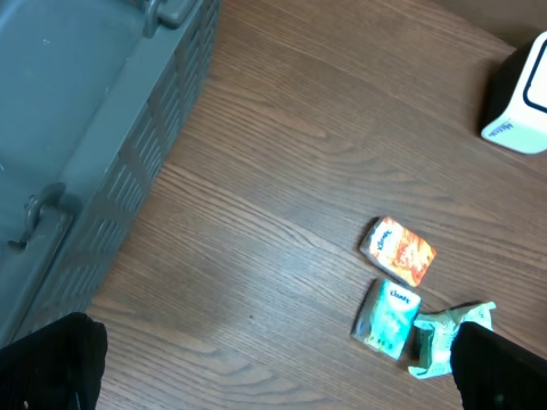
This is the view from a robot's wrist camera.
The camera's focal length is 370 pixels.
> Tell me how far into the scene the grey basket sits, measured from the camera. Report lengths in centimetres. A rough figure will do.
39 centimeters
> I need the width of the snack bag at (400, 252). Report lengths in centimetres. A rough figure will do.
5 centimeters
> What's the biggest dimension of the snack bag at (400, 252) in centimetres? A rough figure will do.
8 centimeters
